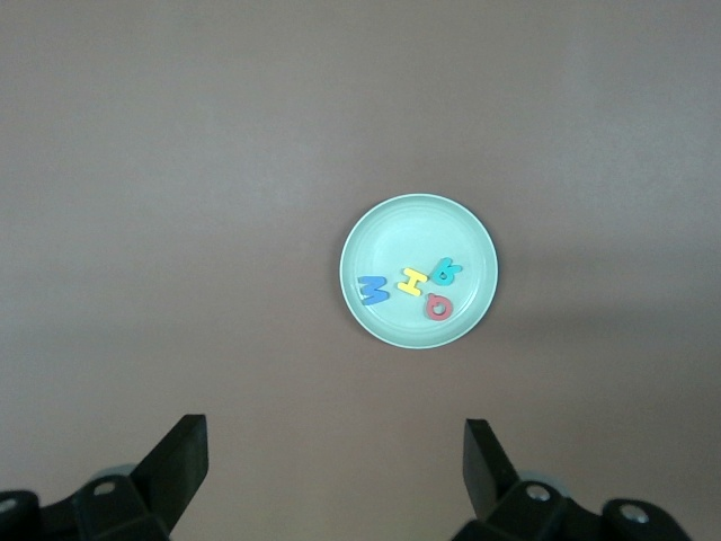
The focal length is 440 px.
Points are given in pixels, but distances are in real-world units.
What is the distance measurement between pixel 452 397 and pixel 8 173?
0.687 m

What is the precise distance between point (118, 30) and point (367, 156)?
363 mm

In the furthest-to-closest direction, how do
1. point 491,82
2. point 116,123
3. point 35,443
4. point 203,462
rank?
point 35,443, point 116,123, point 491,82, point 203,462

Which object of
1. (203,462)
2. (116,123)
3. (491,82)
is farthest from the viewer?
(116,123)

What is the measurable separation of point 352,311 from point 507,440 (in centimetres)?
28.3

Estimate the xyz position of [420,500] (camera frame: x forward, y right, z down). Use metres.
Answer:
(0.625, 0.082, 0.325)

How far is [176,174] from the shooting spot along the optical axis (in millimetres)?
584

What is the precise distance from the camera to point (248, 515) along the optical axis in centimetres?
64.9

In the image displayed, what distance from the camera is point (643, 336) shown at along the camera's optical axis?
1.868 feet

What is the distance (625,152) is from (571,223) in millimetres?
107

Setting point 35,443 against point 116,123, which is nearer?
point 116,123

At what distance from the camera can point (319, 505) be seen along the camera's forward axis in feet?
2.093

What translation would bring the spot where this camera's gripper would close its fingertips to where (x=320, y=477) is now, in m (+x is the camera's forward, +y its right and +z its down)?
(0.467, -0.053, 0.231)

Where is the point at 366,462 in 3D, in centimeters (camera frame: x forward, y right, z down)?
(62.3, 0.4, 26.8)

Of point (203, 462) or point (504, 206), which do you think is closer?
point (203, 462)

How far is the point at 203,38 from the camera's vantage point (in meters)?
0.557

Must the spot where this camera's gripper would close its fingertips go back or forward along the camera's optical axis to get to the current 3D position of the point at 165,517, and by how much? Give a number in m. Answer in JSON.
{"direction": "back", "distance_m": 0.043}

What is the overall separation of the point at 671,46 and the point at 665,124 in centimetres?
8.9

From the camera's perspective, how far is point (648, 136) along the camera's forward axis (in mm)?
535

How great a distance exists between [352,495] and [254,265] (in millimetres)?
361

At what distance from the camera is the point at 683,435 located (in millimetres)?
584

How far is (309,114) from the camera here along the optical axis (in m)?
0.561

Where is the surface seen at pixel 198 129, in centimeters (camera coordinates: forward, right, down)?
(57.3, -21.8, -19.3)

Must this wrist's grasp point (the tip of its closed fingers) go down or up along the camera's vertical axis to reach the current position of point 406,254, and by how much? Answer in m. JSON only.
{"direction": "up", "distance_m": 0.090}

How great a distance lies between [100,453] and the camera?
2.138 ft

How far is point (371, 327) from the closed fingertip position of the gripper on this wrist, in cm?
41.1

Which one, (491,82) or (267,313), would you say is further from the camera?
(267,313)
